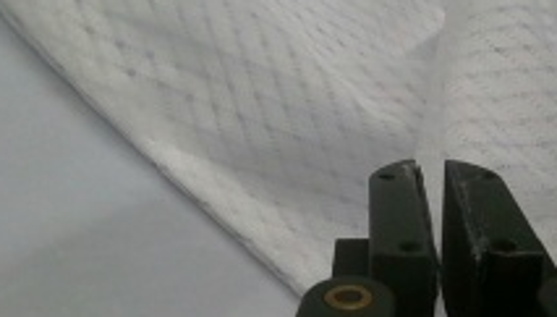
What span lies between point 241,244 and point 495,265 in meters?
0.08

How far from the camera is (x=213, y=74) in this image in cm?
15.5

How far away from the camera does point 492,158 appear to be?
0.15 m

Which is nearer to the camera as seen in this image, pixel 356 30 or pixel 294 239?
pixel 294 239

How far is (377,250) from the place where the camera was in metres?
0.08

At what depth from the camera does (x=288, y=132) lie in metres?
0.15

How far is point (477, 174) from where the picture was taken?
98mm

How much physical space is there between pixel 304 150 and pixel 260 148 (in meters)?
0.01

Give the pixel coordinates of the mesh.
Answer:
(252, 32)

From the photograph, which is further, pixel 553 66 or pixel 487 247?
pixel 553 66

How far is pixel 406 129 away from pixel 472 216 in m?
0.08

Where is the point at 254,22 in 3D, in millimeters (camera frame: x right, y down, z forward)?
(-6, -36, 159)

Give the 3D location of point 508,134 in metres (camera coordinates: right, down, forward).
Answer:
(0.065, -0.007, 0.153)

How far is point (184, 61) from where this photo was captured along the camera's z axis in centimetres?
15.6

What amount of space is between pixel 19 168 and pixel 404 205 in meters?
0.09

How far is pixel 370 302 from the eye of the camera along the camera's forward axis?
0.234 ft

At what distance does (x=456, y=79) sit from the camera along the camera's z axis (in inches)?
6.41

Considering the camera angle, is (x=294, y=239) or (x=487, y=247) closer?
(x=487, y=247)
